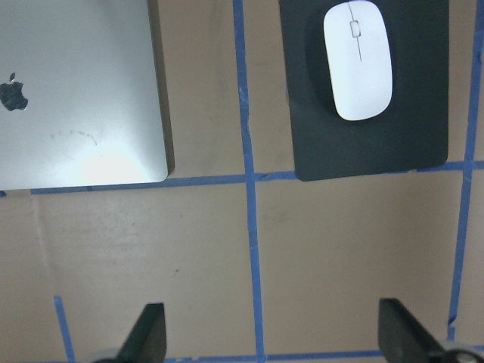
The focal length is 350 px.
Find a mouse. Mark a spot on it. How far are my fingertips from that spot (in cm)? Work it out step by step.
Where the fingertips would meet: at (269, 308), depth ≈ 16.0 cm
Mouse: at (355, 29), depth ≈ 32.9 cm
Forward = object depth - fingertip depth = 32.9 - 16.0 = 16.9 cm
Right of the fingertips ≈ 9.3 cm
Down from the fingertips ≈ -20.0 cm
Straight-line distance = sqrt(forward^2 + right^2 + down^2) = sqrt(16.9^2 + 9.3^2 + (-20.0)^2) = 27.8 cm
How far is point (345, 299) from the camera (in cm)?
42.8
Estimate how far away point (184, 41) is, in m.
0.355
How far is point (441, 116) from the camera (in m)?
0.369
